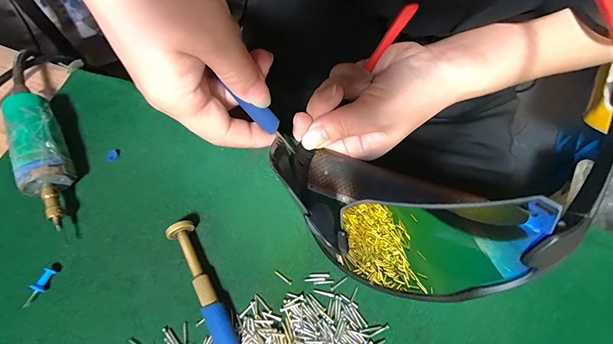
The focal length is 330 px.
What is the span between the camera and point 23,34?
1133mm

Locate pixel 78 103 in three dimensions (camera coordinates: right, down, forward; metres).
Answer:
(-0.168, -0.051, 0.244)

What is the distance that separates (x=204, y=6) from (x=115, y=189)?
5.62 inches

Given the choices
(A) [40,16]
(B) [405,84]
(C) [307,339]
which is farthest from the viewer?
(A) [40,16]

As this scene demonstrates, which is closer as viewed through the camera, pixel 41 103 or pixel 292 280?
pixel 292 280

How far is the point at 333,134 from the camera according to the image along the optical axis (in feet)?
0.71

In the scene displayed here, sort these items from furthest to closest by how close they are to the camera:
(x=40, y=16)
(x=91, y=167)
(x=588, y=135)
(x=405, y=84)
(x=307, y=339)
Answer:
(x=40, y=16) → (x=588, y=135) → (x=91, y=167) → (x=405, y=84) → (x=307, y=339)

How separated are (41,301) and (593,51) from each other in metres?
0.39

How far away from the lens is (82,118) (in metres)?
0.24

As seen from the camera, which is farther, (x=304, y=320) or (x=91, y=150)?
(x=91, y=150)

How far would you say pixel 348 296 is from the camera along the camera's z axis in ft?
0.63

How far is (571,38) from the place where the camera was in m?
0.23

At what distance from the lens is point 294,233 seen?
20.5 cm

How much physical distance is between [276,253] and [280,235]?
1.1 cm

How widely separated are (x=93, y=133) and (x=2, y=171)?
6.1cm

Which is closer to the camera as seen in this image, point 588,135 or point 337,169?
point 337,169

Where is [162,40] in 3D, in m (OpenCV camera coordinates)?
(-0.058, -0.054, 0.134)

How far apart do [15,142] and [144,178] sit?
0.07 m

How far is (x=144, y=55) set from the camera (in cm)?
13.8

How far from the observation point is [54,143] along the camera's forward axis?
0.21m

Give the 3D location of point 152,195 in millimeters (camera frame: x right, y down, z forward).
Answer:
(-101, 15, 217)

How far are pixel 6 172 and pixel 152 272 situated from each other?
5.02 inches

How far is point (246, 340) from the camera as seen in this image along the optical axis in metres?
0.18
